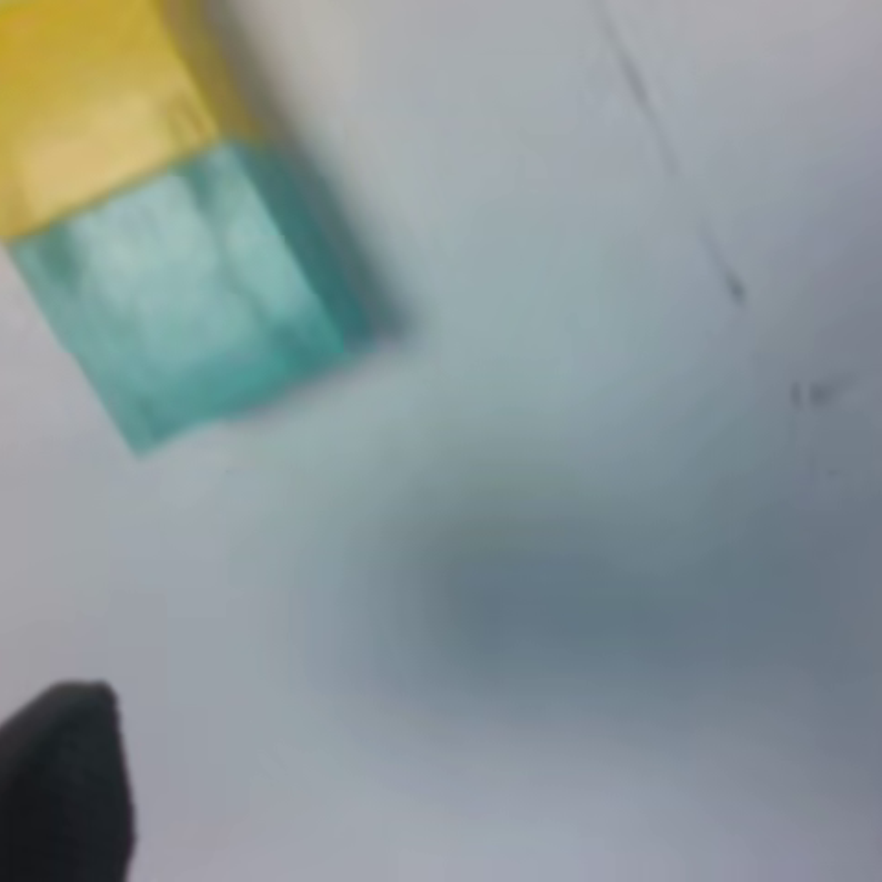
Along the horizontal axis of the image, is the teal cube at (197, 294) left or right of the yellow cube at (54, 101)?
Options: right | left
right
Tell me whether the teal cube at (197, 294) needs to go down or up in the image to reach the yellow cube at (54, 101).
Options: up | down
up
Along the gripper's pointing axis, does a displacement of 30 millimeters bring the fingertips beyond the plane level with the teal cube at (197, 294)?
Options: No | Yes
No
